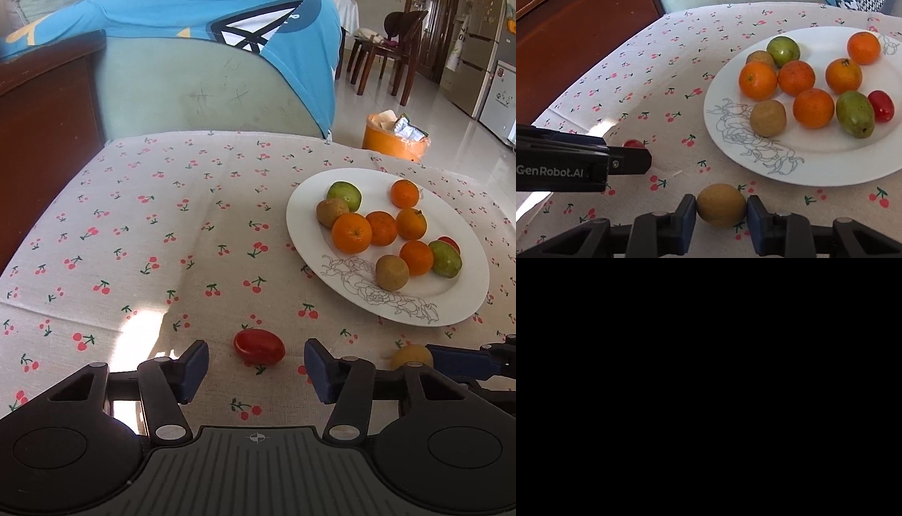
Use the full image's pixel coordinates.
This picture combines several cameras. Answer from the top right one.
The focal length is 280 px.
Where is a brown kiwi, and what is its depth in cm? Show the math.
Location: (721, 205)
Edge pixels: (721, 183), (721, 228)
Span in the image = 228 - 183 = 45 px
Actual span ≈ 2.4 cm
Distance = focal length × actual span / span in the image = 280 × 2.4 / 45 = 14.9 cm
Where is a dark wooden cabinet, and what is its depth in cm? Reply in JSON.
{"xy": [548, 41], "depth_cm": 34.8}
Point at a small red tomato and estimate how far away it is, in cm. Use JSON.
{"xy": [881, 105], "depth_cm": 17.3}
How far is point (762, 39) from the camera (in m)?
0.33
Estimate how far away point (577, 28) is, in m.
0.38
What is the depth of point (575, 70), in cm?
39.9
